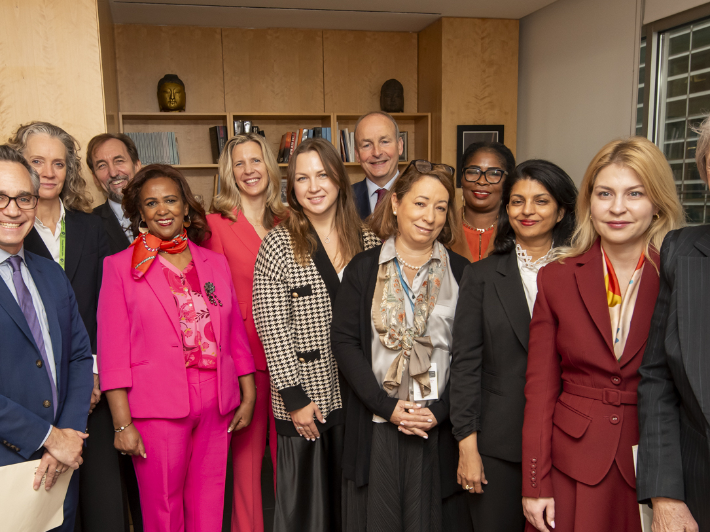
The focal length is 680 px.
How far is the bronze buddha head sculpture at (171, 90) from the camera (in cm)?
584.0
